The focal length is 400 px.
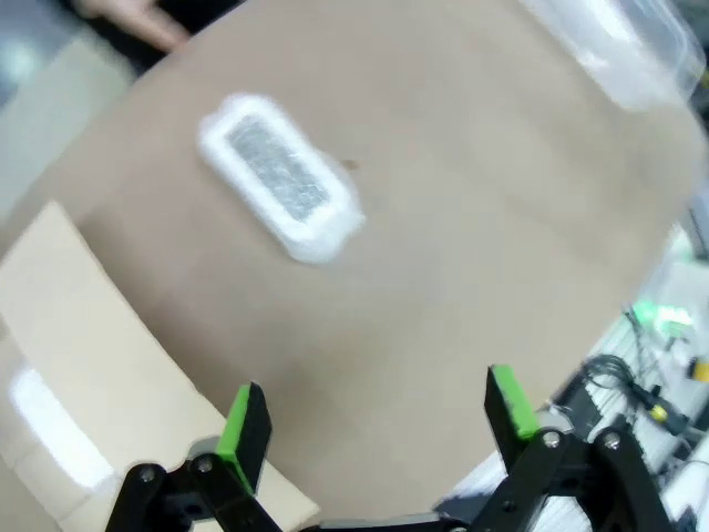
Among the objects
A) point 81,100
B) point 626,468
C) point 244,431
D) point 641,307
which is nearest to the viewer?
point 626,468

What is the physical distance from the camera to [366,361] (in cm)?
40.9

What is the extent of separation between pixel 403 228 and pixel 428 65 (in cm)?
20.1

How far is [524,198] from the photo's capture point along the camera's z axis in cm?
43.7

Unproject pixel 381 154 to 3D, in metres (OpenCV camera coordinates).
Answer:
(0.029, -0.122, 0.415)

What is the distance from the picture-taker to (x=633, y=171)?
465mm

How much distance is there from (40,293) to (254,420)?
27.4 cm

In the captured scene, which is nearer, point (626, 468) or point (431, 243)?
point (626, 468)

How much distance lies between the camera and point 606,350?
2.024 ft

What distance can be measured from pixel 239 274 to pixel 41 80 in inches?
60.19

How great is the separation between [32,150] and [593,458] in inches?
66.75

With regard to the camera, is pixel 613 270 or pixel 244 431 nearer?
pixel 244 431

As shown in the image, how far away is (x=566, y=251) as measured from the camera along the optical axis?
0.444 meters

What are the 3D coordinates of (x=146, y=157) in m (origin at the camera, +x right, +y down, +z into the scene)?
(-0.224, -0.120, 0.381)

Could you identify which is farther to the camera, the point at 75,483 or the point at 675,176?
the point at 675,176

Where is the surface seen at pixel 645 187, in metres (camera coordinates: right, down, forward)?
(0.424, -0.119, 0.468)

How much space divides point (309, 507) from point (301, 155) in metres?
0.308

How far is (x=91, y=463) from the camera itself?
12.40 inches

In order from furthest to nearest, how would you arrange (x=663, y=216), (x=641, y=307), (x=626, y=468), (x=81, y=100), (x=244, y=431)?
(x=81, y=100), (x=641, y=307), (x=663, y=216), (x=244, y=431), (x=626, y=468)

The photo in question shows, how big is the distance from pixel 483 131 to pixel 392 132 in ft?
0.363

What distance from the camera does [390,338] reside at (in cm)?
41.3

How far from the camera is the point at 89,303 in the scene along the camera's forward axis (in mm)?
271

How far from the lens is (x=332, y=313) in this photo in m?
0.405
